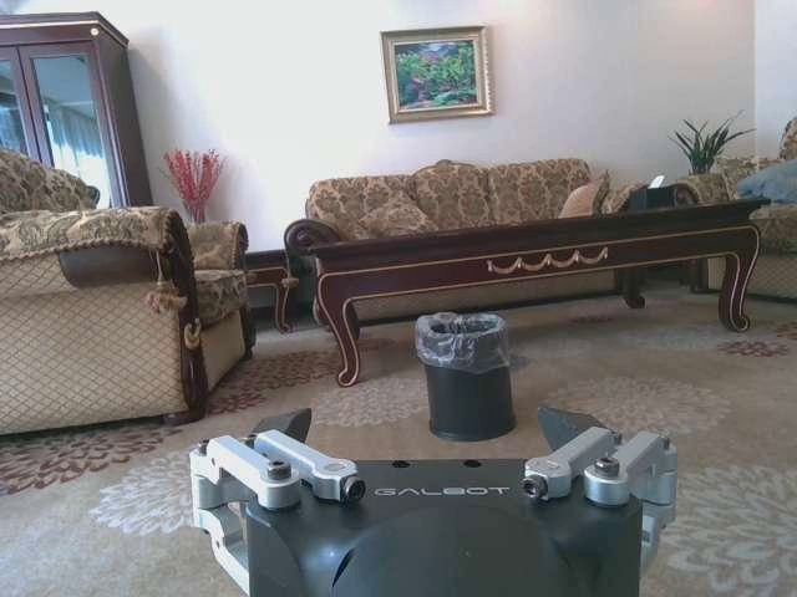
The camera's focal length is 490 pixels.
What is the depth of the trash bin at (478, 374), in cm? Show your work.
Physical size: about 20.0 cm
Endpoints: (427, 379), (508, 372)
Apparent size = sqrt((508 - 427)^2 + (379 - 372)^2) = 81 px
Depth = focal length * physical size / apparent size = 490 * 20.0 / 81 = 121.0 cm
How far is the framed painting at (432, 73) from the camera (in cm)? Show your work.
Physical size: about 76.7 cm
Endpoints: (387, 77), (487, 69)
Apparent size = sqrt((487 - 387)^2 + (77 - 69)^2) = 100 px
Depth = focal length * physical size / apparent size = 490 * 76.7 / 100 = 375.8 cm
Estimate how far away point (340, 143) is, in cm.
368.9
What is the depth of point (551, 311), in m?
2.774
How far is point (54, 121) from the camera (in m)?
3.142
